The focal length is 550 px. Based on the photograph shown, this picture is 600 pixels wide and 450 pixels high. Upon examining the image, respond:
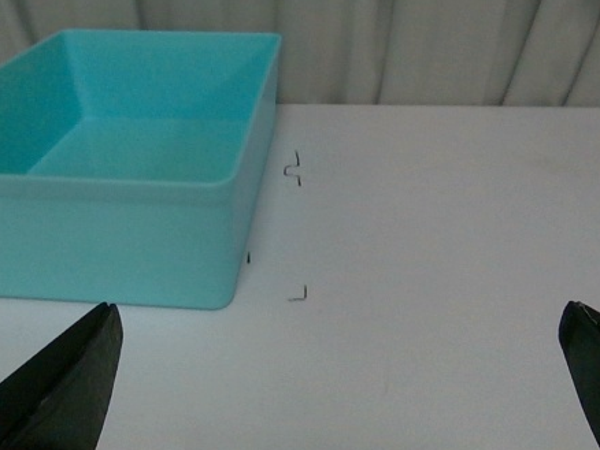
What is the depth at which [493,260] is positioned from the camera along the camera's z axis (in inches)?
17.49

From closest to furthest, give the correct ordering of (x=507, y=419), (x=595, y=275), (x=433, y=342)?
(x=507, y=419), (x=433, y=342), (x=595, y=275)

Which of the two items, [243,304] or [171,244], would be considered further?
[243,304]

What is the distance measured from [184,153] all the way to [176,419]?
1.026 ft

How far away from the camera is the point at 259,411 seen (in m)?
0.32

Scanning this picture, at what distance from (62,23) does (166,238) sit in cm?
36.5

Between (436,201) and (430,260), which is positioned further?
(436,201)

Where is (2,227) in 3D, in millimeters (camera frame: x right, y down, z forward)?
(-189, 2, 340)

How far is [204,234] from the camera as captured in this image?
12.96 inches

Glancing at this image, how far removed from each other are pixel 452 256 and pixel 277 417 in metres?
0.21

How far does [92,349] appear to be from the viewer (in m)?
0.09

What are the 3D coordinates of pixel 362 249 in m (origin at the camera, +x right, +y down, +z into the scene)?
(0.050, 0.019, 0.445)

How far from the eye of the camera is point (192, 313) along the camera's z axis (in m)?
0.38

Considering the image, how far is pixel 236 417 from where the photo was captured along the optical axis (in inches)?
12.38

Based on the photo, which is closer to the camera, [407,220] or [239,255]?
[239,255]

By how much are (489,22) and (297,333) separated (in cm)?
40.9

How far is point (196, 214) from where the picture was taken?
0.32 metres

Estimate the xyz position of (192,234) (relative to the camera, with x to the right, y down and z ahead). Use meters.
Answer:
(-0.065, 0.006, 0.330)

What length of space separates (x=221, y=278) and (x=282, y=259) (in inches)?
3.28

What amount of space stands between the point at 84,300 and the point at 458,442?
0.26 meters

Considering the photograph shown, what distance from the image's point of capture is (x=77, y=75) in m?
0.59

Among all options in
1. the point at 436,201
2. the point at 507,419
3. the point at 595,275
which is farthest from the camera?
the point at 436,201

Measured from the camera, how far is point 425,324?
38.1cm
